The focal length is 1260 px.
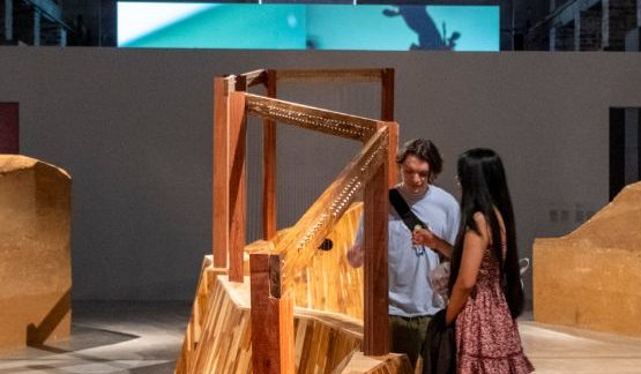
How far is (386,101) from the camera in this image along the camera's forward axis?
731cm

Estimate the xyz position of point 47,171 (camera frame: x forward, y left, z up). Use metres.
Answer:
(10.26, 2.19, 0.12)

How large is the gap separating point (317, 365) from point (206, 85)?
866 cm

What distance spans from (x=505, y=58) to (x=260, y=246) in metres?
7.84

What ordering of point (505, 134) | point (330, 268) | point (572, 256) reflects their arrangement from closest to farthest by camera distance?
point (330, 268) < point (572, 256) < point (505, 134)

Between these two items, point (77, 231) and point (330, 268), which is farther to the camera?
point (77, 231)

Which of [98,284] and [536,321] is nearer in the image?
[536,321]

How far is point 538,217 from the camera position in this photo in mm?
14628

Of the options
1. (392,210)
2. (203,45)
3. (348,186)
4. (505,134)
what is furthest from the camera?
(203,45)

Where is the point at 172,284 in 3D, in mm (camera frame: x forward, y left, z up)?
(14570, 1695, -1124)

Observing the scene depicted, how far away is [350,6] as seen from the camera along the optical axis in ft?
57.6

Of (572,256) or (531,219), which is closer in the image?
(572,256)

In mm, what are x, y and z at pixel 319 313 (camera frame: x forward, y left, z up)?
(6633, 5, -666)

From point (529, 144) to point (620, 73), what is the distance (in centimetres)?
136

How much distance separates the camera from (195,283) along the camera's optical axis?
1453 cm

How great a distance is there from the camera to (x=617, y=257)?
10.6m

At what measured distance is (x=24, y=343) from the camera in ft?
32.7

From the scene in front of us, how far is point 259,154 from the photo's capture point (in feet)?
46.2

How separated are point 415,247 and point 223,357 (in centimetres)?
163

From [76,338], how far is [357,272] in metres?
3.85

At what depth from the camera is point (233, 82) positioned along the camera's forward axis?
689 cm

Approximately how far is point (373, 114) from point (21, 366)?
643cm

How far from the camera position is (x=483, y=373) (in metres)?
4.30
